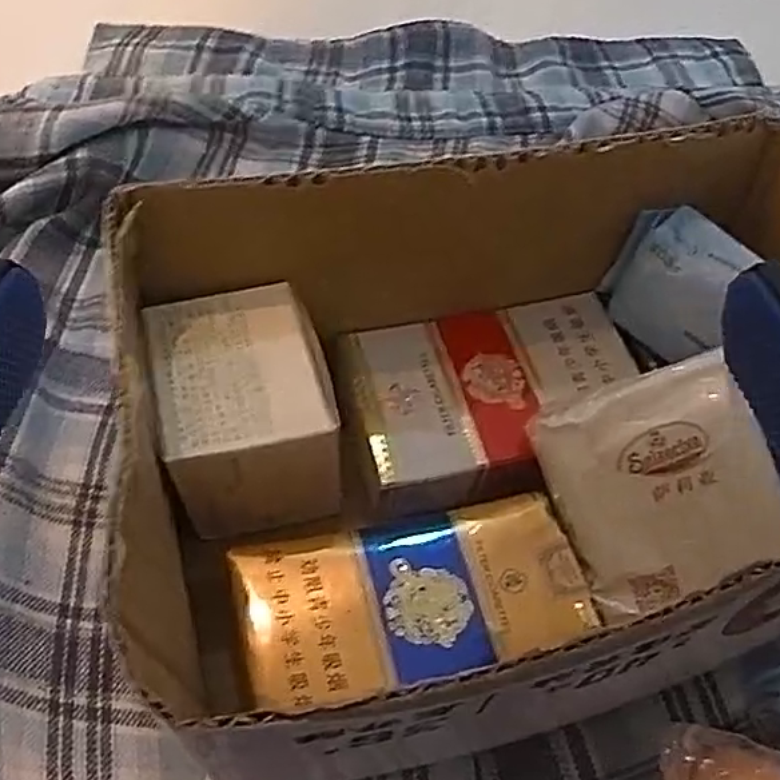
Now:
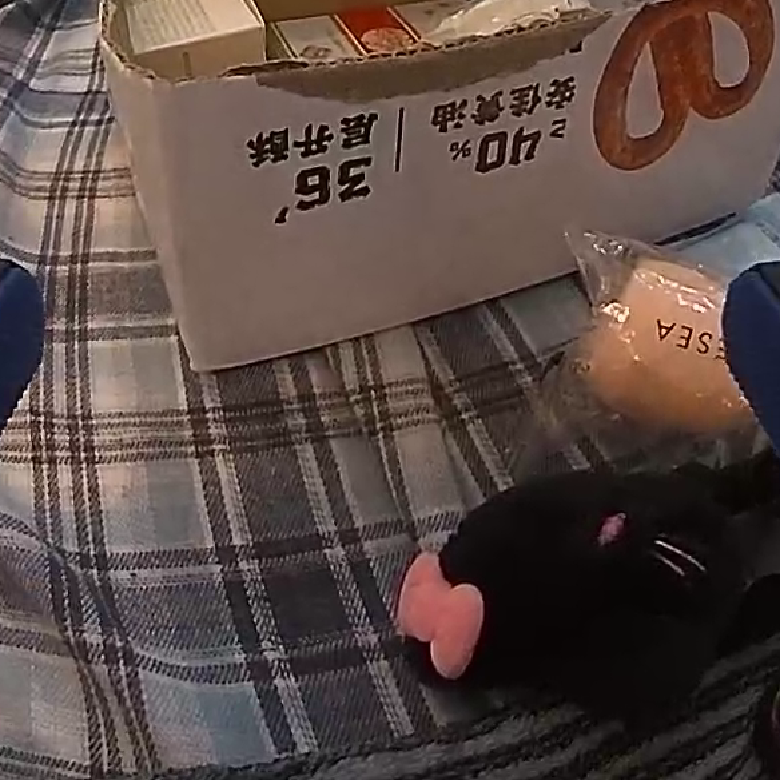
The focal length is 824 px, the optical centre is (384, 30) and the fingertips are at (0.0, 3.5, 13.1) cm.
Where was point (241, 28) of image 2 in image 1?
[307, 431]
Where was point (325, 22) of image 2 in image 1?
[419, 337]
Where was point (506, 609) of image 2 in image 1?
out of view
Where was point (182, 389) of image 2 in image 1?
out of view
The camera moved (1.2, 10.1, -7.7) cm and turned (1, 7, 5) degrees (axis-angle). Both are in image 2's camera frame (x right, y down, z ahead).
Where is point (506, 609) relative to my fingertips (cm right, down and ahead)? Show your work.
Same point in image 1: out of view, so can't triangulate
Estimated depth ≈ 11.8 cm
Right of the camera ≈ 2.2 cm
Down from the camera ≈ 10.2 cm
From the fingertips = (right, down, depth) - fingertips = (2.2, 10.2, 11.8) - (0.0, 3.5, 13.1) = (2.2, 6.7, -1.3) cm
Between the fingers? no
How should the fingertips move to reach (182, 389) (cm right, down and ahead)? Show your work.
Same point in image 1: out of view, so can't triangulate
Estimated depth ≈ 20.3 cm
Right of the camera ≈ -5.5 cm
Down from the camera ≈ 9.7 cm
From the fingertips = (right, down, depth) - fingertips = (-5.5, 9.7, 20.3) - (0.0, 3.5, 13.1) = (-5.5, 6.2, 7.2) cm
Between the fingers? no
